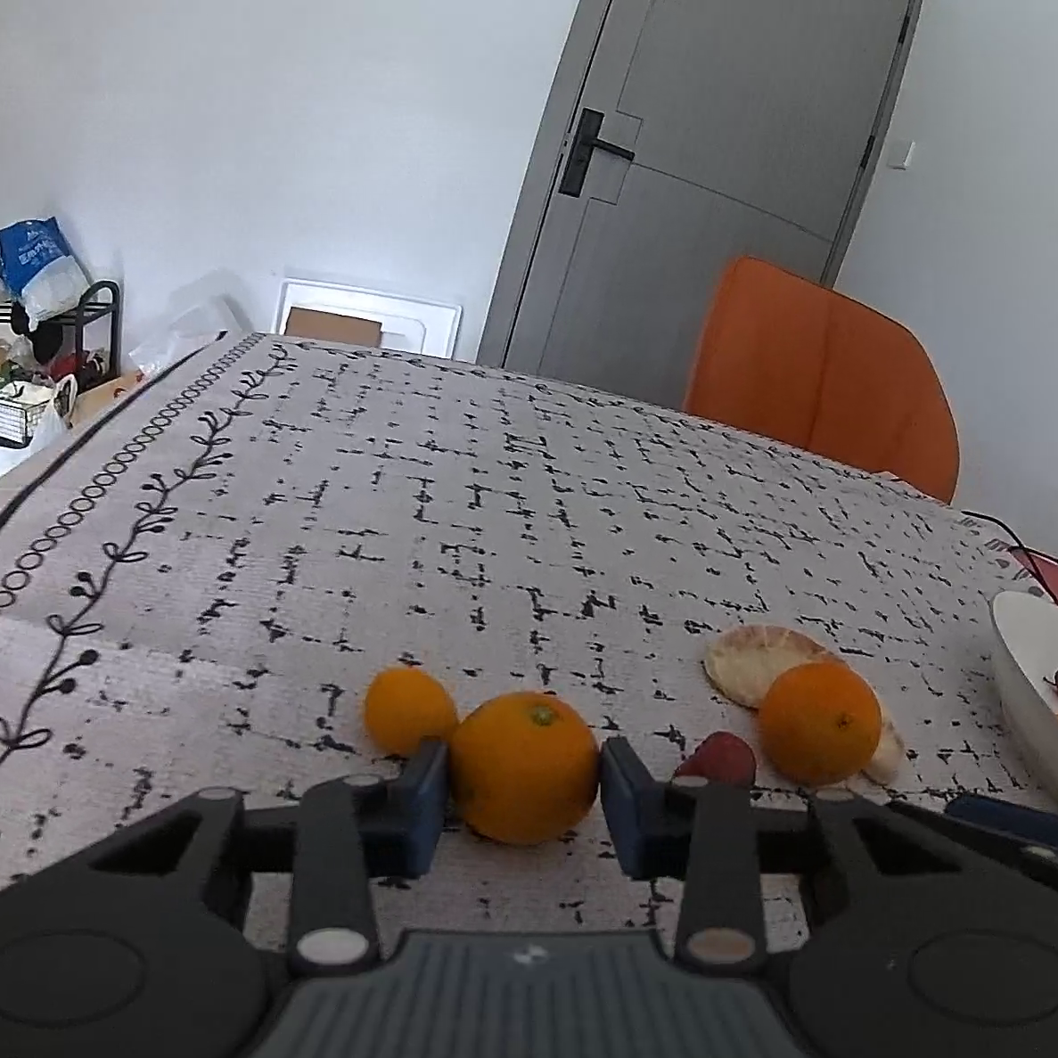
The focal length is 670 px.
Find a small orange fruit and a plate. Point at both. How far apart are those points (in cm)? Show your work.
Small orange fruit: pixel (409, 708), depth: about 16.9 cm
Plate: pixel (1020, 676), depth: about 23.9 cm
Offset in the image plane: about 25.2 cm
Depth offset = 23.9 - 16.9 = 7.0 cm
Distance = sqrt(offset in the image plane^2 + depth offset^2) = sqrt(25.2^2 + 7.0^2) = 26.2 cm
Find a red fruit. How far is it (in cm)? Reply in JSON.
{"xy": [717, 758], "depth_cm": 18.0}
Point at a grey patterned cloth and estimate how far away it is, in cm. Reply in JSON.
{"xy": [445, 498], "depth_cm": 29.3}
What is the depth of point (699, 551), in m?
0.311
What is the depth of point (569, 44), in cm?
116.4
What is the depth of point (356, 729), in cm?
17.8
